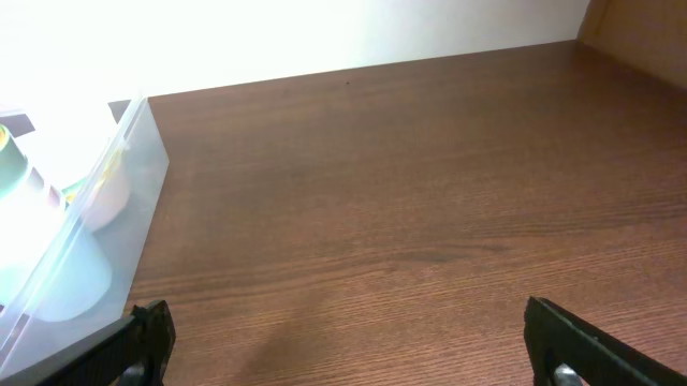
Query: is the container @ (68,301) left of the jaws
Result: yes
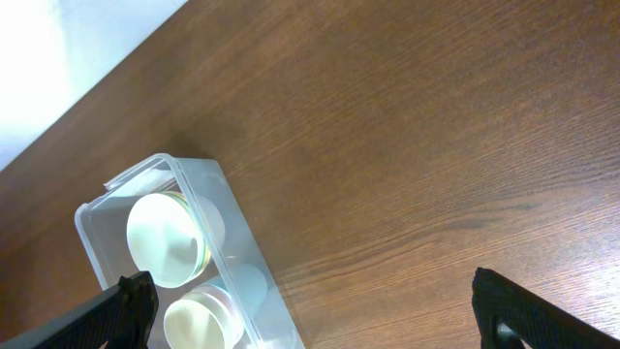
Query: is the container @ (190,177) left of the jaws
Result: yes
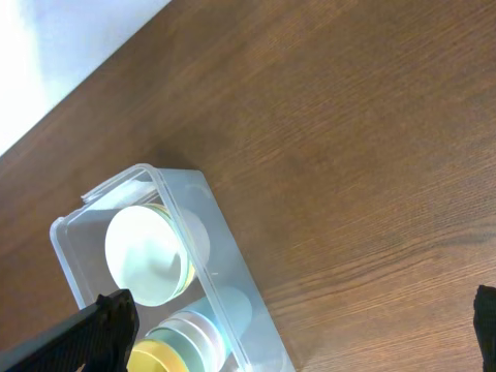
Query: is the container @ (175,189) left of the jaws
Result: yes
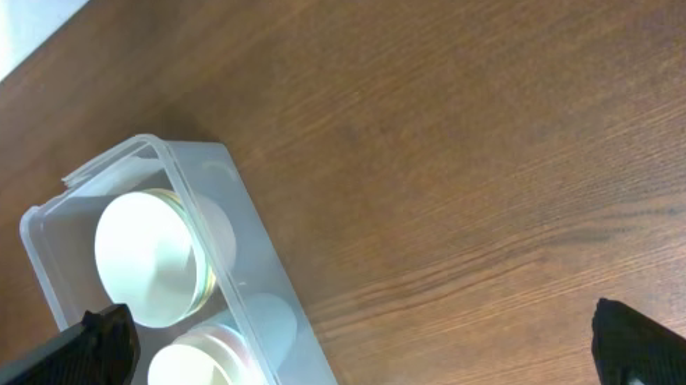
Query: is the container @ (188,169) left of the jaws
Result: yes
